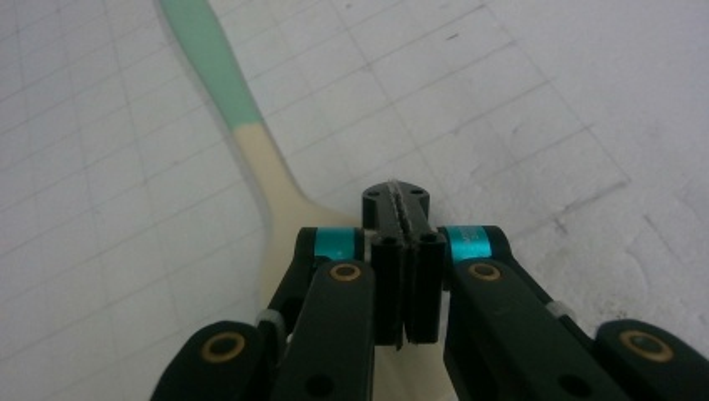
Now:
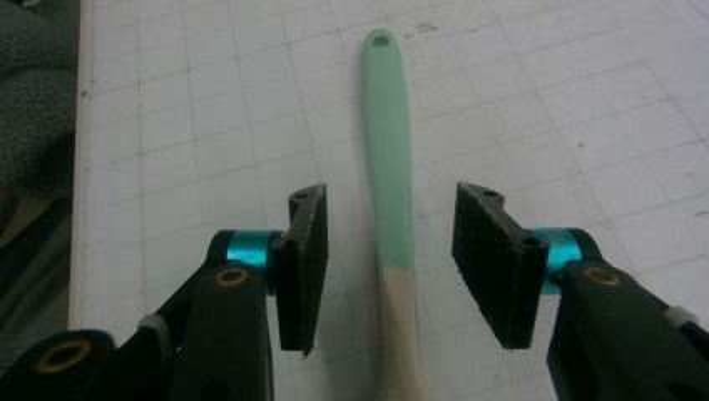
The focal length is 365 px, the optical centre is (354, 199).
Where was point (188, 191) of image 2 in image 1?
[19, 132]
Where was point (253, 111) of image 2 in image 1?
[72, 53]
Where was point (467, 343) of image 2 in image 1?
[242, 198]
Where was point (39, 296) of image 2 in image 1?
out of view
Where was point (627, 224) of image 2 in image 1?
[387, 63]
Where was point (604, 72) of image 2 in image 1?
out of view
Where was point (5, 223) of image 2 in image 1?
out of view
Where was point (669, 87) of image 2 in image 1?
out of view
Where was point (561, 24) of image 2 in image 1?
out of view
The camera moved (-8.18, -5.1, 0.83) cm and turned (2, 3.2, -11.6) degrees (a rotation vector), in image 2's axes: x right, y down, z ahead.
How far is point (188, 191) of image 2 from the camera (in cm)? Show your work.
Match in image 1: (19, 132)
Lens distortion: small
Without the rotation = (19, 132) rotated by (-2, -3.2, 11.6) degrees = (3, 71)
Disparity in x = 3 - 188 = -185 px
Pixels from centre = 3 - 354 = -351 px
Depth = (focal length × move right - pixels from centre × move ahead) / disparity = (365 × (-8.18) - (-351) × 0.83) / (-185) = (-2985.7 - (-291.33)) / (-185) = -2694.37 / (-185) = 14.6 cm
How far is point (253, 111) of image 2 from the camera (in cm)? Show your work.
Match in image 1: (72, 53)
Lens distortion: small
Without the rotation = (72, 53) rotated by (-2, -3.2, 11.6) degrees = (79, 5)
Disparity in x = 79 - 253 = -174 px
Pixels from centre = 79 - 354 = -275 px
Depth = (focal length × move right - pixels from centre × move ahead) / disparity = (365 × (-8.18) - (-275) × 0.83) / (-174) = (-2985.7 - (-228.25)) / (-174) = -2757.45 / (-174) = 15.8 cm
